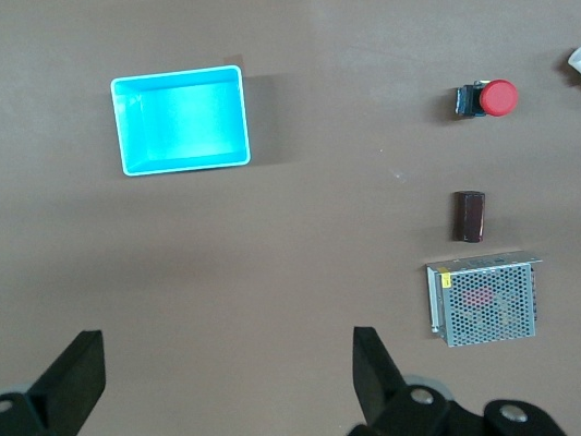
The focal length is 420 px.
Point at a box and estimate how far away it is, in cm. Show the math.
Location: (182, 119)
Edges: (117, 128), (246, 114)
Apparent span = sqrt((246 - 117)^2 + (128 - 114)^2) = 130 px
True span ≈ 15.4 cm
Distance from the camera = focal length * true span / apparent span = 420 * 15.4 / 130 = 49.8 cm
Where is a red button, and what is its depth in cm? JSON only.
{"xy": [493, 100], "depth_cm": 45.7}
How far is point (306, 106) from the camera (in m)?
0.531
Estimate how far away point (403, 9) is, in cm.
51.2
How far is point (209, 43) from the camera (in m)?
0.523
